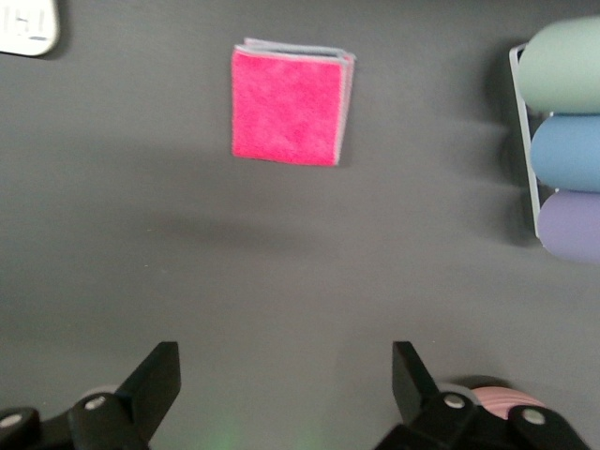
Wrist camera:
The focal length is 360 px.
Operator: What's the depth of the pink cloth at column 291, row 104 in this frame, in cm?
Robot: 38.9 cm
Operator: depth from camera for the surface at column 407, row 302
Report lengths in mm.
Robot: 481 mm
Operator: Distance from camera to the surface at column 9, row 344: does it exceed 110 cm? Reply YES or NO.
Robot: NO
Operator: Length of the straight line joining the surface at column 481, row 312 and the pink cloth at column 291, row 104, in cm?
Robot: 36.2 cm
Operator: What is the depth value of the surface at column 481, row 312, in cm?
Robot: 47.9 cm
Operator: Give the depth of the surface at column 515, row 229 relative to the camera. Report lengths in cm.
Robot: 43.7 cm
